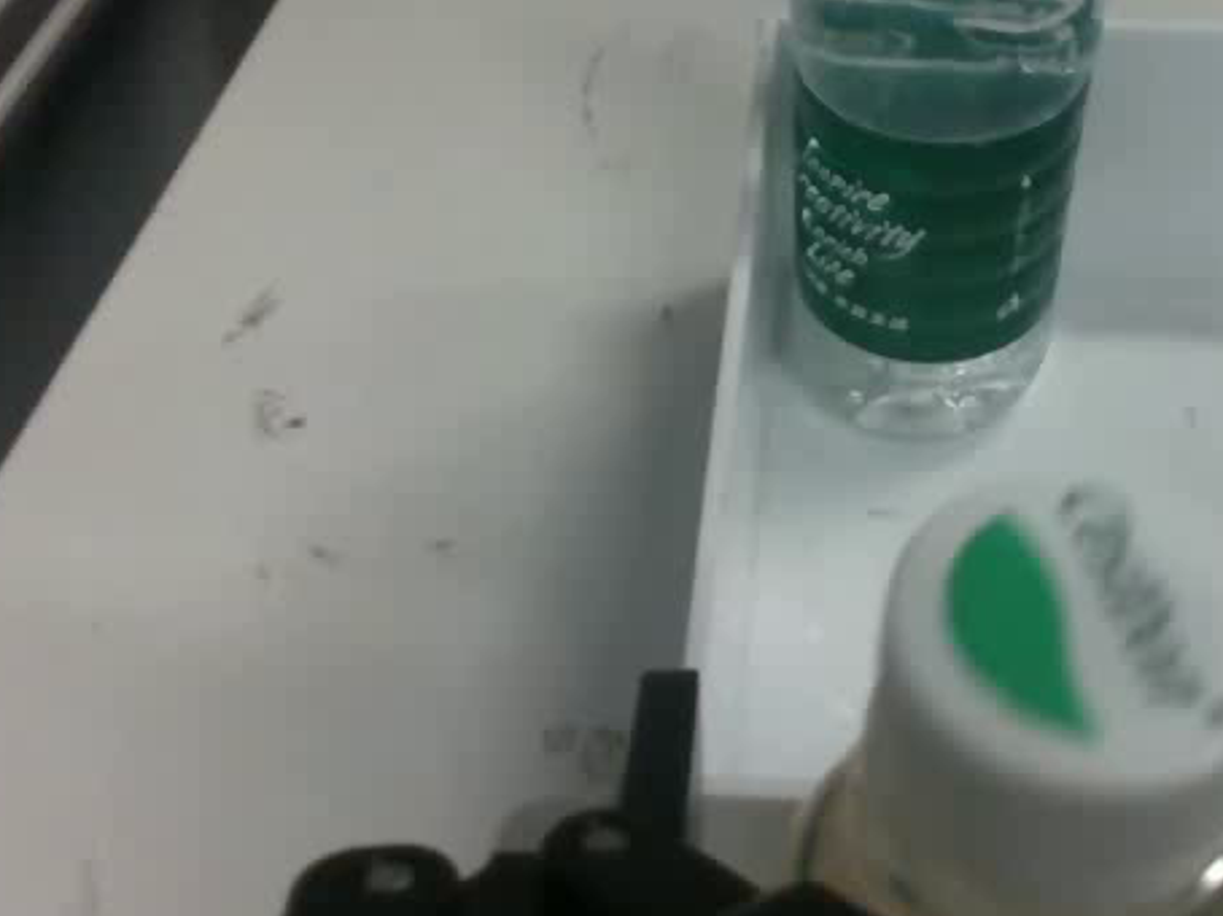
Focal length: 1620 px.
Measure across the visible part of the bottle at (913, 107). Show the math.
Real size ≈ 5.6 cm
Endpoints: (799, 106), (1082, 110)
Size in pixels = √((1082 - 799)² + (110 - 106)²) = 283 px
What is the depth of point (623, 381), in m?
0.404
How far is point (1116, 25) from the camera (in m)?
0.364
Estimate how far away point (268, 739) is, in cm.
33.9
